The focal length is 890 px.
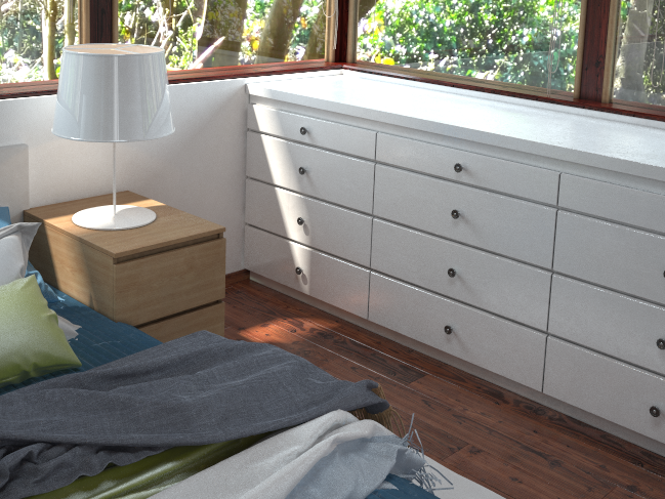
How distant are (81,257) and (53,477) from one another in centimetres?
116

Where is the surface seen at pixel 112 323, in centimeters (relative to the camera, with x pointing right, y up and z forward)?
(-68, -22, 284)

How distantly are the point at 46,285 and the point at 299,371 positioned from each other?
108cm

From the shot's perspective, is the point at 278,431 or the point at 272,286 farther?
the point at 272,286

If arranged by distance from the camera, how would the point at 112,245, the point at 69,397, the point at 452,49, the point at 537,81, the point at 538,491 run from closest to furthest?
the point at 69,397 < the point at 538,491 < the point at 112,245 < the point at 537,81 < the point at 452,49

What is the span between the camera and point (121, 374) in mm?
2211

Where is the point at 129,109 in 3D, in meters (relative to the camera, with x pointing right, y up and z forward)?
(-0.65, 0.45, 2.84)

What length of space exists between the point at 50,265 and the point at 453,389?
4.69 ft

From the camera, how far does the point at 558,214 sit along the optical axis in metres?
2.82

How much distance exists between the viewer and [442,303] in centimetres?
325

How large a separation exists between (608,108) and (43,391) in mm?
2217

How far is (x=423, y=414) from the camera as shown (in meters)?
2.99

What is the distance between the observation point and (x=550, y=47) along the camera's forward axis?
350 cm

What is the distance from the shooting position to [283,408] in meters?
2.14

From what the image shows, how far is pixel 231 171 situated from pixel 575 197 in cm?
162

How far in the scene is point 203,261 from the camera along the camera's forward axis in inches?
120

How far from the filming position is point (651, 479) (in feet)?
8.79

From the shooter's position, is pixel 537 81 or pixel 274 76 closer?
pixel 537 81

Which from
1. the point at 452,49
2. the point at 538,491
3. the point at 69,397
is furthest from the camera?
the point at 452,49

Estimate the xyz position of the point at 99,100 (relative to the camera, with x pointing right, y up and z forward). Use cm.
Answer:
(-74, 47, 281)

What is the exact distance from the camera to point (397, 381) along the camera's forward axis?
126 inches

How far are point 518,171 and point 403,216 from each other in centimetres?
55

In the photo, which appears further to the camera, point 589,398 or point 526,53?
point 526,53
